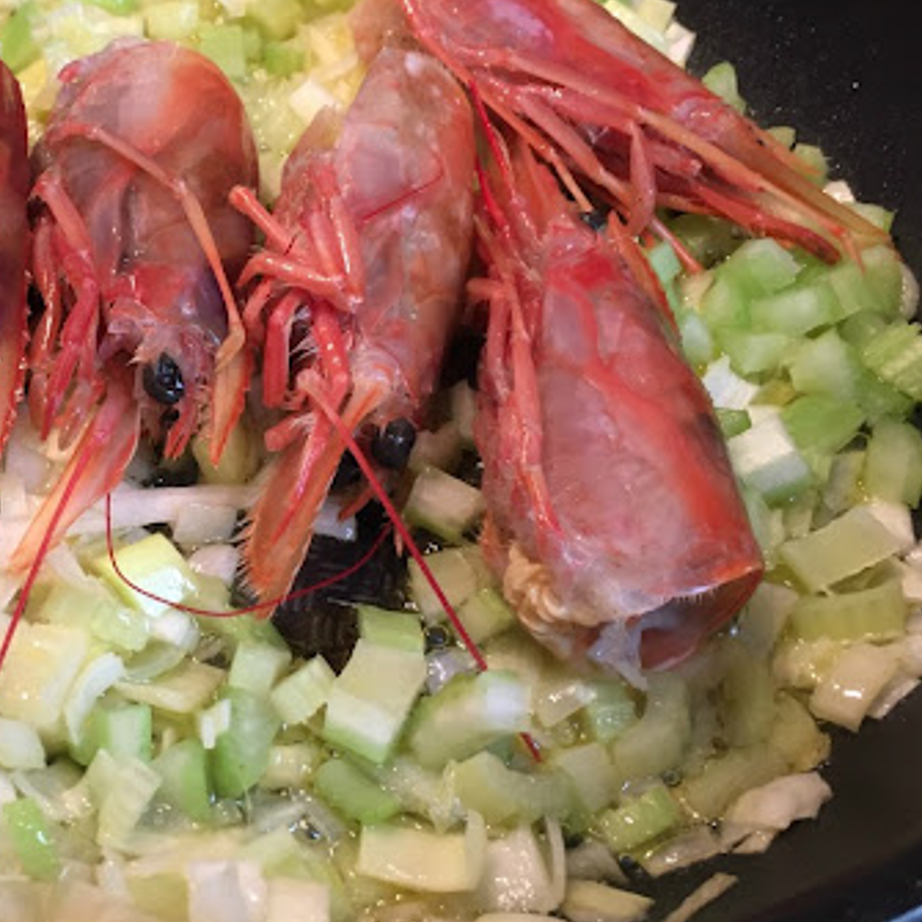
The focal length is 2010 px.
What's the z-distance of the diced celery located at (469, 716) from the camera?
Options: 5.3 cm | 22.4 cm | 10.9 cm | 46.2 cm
22.4 cm
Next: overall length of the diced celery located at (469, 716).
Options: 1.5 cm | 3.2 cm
1.5 cm
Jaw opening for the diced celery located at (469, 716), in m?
0.008 m
